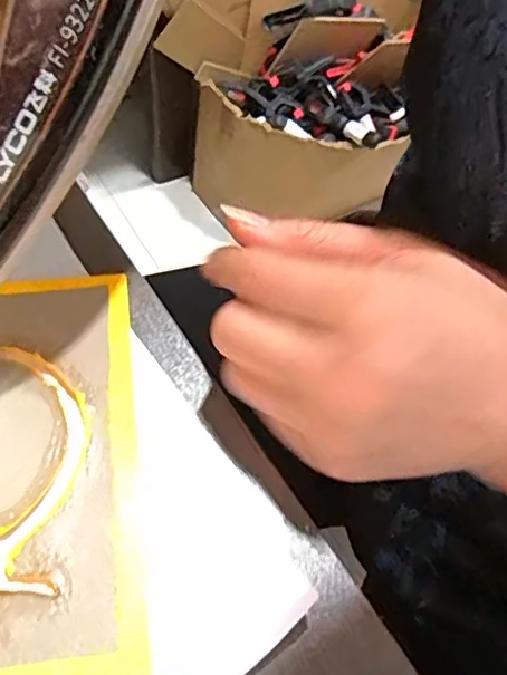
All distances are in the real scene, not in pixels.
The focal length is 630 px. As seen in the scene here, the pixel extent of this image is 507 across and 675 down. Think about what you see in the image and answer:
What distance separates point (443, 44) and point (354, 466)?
14.5cm

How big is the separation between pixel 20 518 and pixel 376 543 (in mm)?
202

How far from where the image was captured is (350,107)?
1.091 metres

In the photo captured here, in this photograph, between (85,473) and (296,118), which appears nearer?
(85,473)

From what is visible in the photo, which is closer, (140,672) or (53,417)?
(140,672)

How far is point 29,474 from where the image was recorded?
21.0 centimetres

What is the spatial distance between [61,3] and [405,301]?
0.431ft

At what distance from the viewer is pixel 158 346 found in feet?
0.814

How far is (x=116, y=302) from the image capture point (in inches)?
10.14

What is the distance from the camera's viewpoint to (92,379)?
236 millimetres

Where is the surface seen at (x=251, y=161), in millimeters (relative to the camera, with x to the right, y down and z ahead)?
(-5, -356, 1290)

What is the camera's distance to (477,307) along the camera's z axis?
0.632ft

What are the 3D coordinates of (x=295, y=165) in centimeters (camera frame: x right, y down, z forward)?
(8.3, -34.8, 130.0)

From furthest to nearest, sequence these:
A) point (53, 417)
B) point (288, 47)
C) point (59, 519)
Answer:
point (288, 47)
point (53, 417)
point (59, 519)

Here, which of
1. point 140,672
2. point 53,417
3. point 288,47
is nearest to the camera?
point 140,672

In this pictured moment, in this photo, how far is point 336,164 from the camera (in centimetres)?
130.4

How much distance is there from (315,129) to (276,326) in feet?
3.161

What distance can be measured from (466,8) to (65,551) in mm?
209

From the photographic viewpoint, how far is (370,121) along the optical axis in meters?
1.083

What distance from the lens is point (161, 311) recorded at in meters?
0.260

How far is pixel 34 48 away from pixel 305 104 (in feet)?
3.206

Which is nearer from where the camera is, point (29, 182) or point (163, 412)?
point (29, 182)

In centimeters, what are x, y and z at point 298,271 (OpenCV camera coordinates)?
(1.4, -2.0, 19.9)
